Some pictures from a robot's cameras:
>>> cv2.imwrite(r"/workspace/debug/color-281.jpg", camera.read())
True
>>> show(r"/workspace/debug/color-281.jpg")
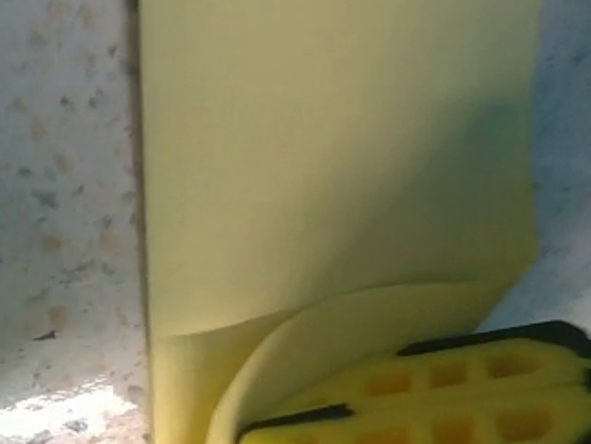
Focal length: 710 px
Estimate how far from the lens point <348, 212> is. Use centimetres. 13.6 centimeters
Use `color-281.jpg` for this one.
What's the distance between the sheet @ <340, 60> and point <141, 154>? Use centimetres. 4.0 centimeters
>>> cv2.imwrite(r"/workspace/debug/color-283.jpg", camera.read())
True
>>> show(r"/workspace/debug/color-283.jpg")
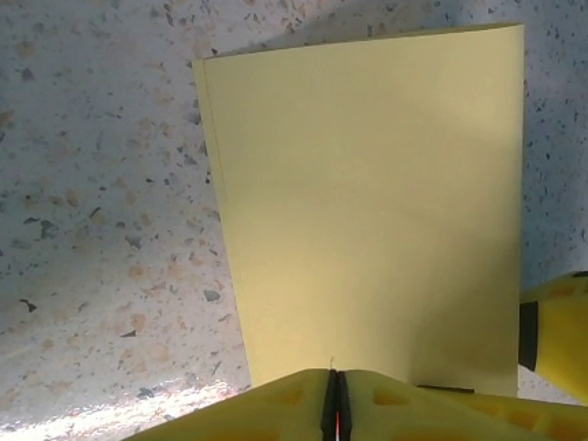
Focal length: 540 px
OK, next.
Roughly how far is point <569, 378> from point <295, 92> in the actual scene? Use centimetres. 14.4 centimeters
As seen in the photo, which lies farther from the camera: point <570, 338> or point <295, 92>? point <570, 338>
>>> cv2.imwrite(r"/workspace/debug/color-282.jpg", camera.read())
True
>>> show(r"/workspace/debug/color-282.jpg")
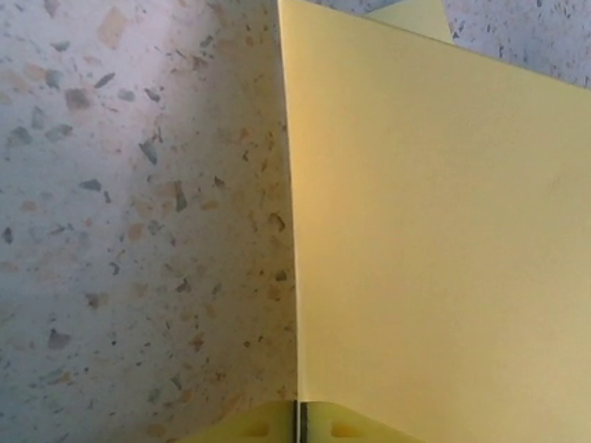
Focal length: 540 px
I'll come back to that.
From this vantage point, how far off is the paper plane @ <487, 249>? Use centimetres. 9.3 centimeters
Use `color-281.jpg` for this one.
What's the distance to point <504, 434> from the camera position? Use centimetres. 11.5 centimeters
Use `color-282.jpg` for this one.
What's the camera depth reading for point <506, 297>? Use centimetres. 9.4 centimeters
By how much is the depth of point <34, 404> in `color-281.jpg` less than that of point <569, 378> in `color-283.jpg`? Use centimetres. 8.0 centimeters
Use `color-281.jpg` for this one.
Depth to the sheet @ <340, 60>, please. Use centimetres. 12.4 centimeters
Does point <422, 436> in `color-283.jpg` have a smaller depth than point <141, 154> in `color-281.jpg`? yes
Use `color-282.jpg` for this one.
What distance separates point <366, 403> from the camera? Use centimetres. 10.4 centimeters
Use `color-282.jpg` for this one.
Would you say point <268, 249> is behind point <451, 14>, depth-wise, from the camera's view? no
